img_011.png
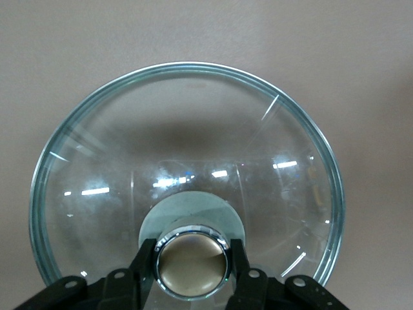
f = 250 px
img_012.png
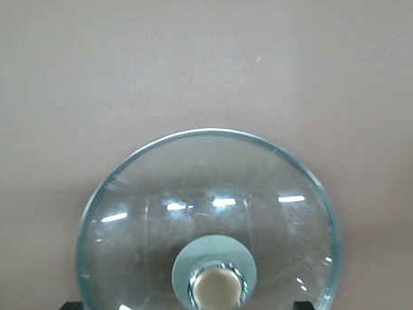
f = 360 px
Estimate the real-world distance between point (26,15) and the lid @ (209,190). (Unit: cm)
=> 20.9 centimeters
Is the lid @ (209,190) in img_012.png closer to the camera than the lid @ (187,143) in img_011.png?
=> no
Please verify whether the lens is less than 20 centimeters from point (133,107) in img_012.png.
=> no
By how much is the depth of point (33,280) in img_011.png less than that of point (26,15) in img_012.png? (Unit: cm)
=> 6.7 centimeters
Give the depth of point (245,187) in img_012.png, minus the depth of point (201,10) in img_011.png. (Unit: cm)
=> 12.8 centimeters
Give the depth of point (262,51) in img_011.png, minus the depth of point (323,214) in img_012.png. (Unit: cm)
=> -12.3 centimeters
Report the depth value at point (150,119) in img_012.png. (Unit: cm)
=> 30.7 centimeters
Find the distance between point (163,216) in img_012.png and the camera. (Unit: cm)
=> 31.2 centimeters
